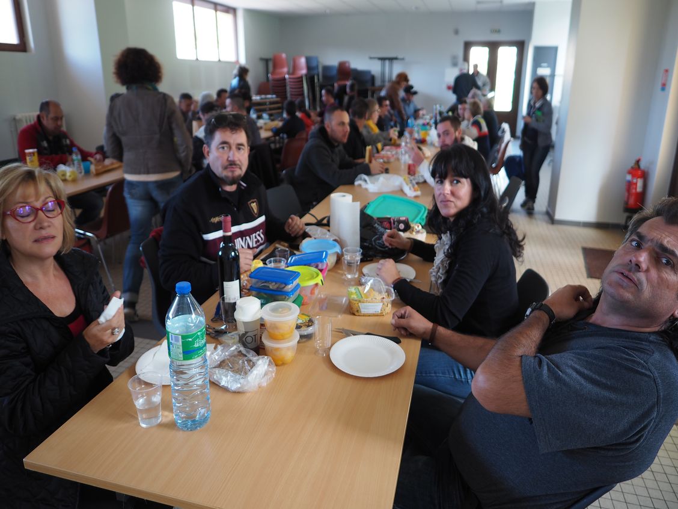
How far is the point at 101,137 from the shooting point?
277 inches

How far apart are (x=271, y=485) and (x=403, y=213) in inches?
84.2

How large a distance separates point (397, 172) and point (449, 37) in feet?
33.2

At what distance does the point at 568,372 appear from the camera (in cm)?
104

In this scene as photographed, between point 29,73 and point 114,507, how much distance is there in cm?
689

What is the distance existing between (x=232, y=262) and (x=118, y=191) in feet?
7.91

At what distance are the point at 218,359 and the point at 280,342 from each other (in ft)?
0.59

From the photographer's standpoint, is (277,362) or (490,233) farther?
(490,233)

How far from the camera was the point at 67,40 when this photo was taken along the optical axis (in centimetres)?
668

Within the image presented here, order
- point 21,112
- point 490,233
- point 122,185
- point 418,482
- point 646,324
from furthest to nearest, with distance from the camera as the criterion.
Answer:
point 21,112, point 122,185, point 490,233, point 418,482, point 646,324

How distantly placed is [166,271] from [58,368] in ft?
2.56

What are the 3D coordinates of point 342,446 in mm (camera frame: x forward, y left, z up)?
(1112, -7, -433)

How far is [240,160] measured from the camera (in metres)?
2.19

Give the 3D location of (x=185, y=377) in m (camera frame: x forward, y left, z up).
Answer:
(1.16, 0.36, -0.29)

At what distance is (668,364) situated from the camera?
1.02 m

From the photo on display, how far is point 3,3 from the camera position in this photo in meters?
6.12

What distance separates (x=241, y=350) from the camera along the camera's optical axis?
140cm

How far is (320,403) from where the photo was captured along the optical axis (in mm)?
1257

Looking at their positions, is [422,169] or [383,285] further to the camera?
[422,169]

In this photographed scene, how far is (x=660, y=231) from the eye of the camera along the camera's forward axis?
1148 mm

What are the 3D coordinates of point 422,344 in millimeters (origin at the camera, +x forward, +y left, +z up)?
(2098, -357, -383)

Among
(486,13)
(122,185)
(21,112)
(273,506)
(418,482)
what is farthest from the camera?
(486,13)

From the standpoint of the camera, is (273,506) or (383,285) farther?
(383,285)
